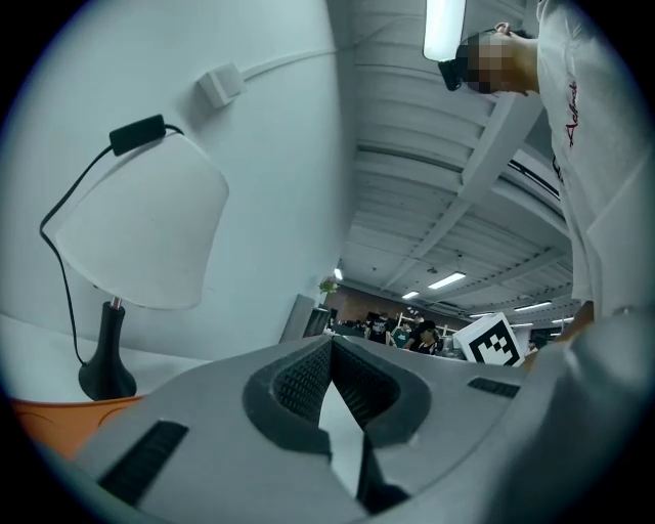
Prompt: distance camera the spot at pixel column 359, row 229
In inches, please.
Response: approximately 114.3 inches

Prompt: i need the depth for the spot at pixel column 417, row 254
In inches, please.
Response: approximately 106.1 inches

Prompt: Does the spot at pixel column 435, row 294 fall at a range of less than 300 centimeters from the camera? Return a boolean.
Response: false

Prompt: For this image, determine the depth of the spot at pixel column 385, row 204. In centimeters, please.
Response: approximately 208.9 centimeters

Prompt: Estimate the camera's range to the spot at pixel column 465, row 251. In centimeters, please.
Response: approximately 224.4 centimeters

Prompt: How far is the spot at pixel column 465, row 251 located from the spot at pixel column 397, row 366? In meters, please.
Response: approximately 3.235 meters

